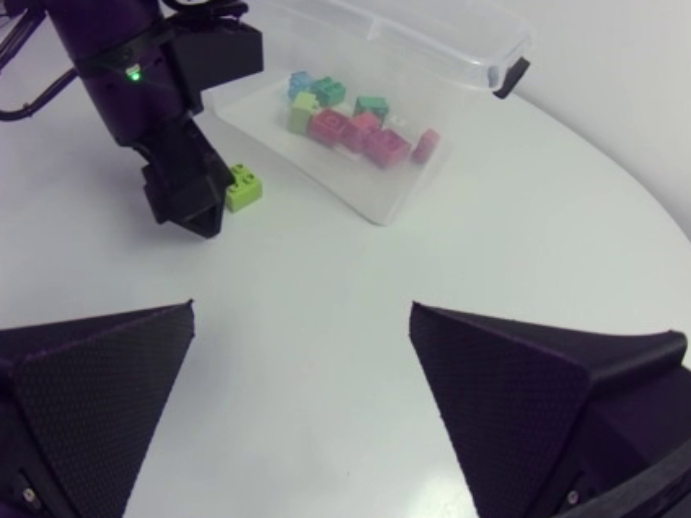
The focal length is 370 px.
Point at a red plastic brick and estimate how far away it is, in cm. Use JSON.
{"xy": [388, 149], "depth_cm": 25.3}
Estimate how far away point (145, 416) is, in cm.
7.3
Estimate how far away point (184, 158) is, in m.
0.194
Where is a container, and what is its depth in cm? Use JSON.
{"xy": [365, 25], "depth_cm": 18.6}
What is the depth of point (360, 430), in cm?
21.0
